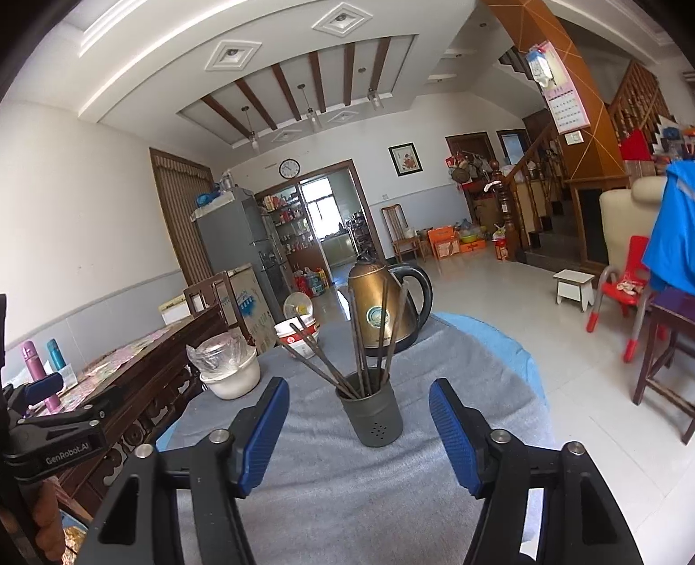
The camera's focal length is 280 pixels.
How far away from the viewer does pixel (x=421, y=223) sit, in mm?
I'd say 4658 mm.

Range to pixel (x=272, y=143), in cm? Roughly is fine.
Somewhere near 407 cm.

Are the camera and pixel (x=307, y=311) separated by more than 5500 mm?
No

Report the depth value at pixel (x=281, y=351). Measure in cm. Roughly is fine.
It's 86 cm away.

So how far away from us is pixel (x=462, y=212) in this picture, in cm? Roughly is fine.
I'd say 463 cm.

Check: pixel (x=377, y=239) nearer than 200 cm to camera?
No

